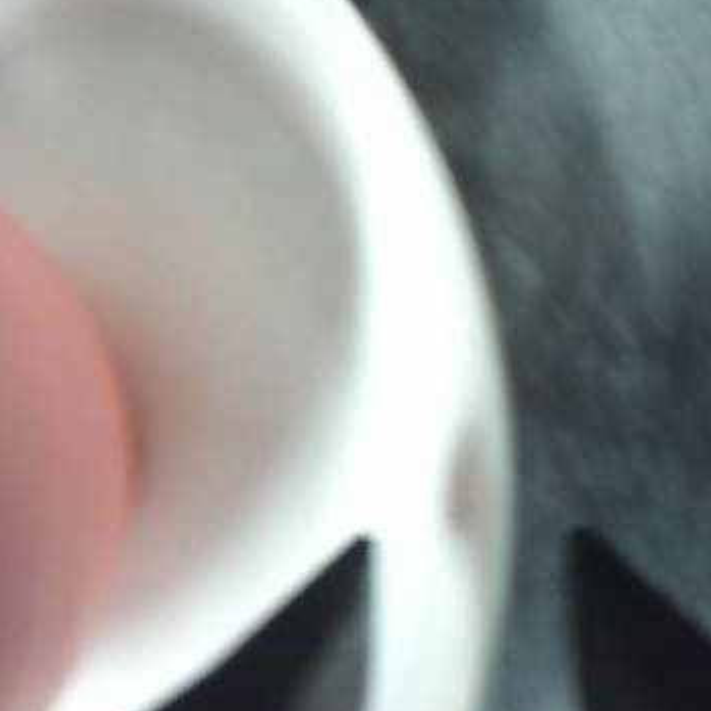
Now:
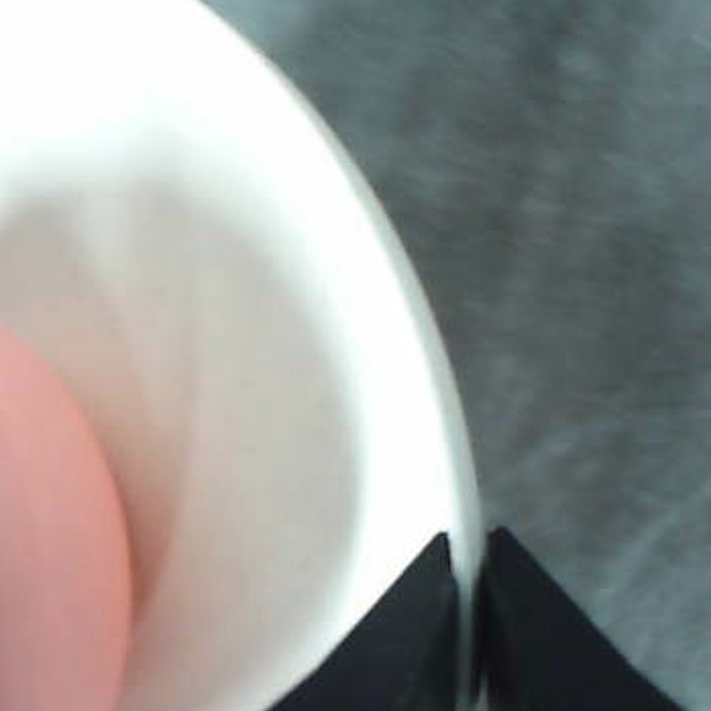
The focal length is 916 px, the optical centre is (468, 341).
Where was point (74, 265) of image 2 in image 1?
out of view
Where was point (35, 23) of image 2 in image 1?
out of view
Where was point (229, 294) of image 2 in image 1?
out of view
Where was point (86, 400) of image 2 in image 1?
out of view
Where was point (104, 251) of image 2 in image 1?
out of view
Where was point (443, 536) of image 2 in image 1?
on the gripper
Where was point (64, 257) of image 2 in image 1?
out of view
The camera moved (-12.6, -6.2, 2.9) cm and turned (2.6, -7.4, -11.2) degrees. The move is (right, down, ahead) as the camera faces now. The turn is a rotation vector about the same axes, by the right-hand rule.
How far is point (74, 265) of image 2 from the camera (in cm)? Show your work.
In image 1: out of view, so can't triangulate
Depth by eye ~ 17.8 cm
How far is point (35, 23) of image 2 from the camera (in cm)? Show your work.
In image 1: out of view, so can't triangulate
Depth by eye ~ 17.0 cm
